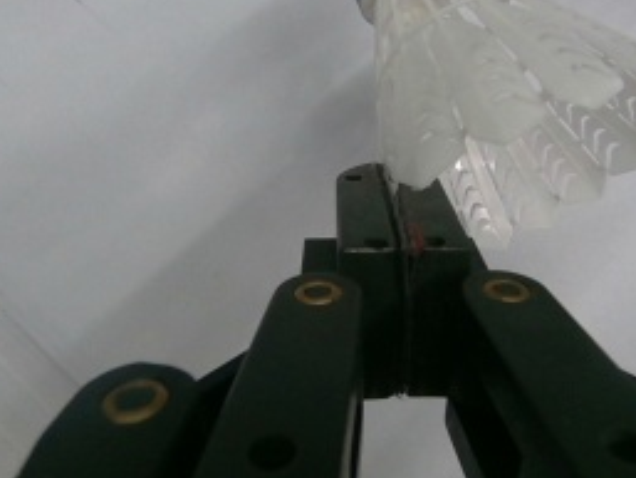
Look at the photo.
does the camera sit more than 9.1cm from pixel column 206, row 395 No
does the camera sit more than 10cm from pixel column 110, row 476 No
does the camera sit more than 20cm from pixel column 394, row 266 No
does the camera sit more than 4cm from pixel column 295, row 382 Yes
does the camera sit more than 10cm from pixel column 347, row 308 No
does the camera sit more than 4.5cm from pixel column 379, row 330 Yes
